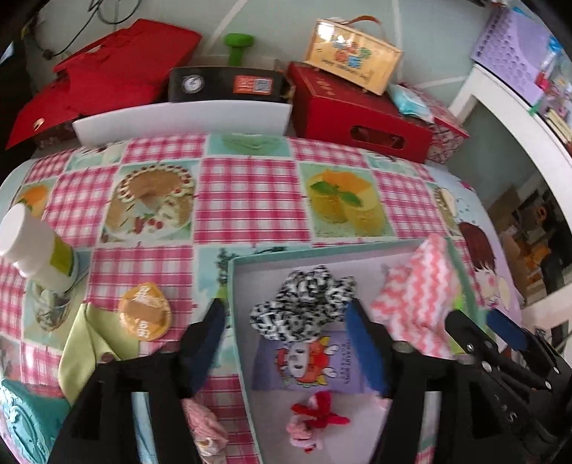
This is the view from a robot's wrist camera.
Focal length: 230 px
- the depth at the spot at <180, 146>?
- 0.277 m
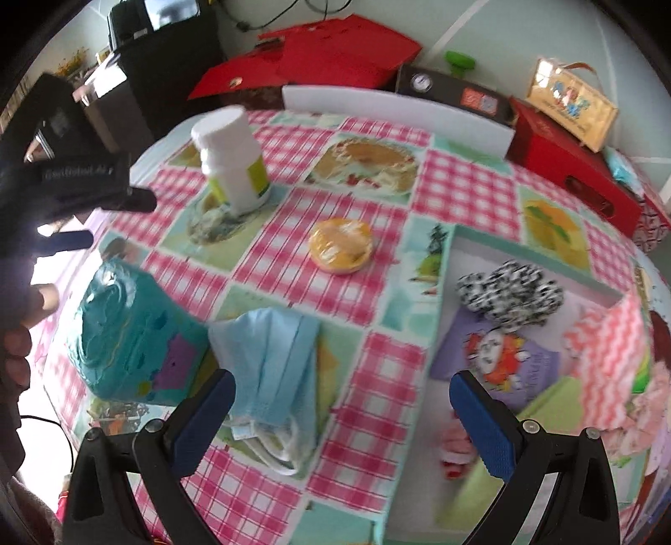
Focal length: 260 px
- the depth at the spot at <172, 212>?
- 0.251 m
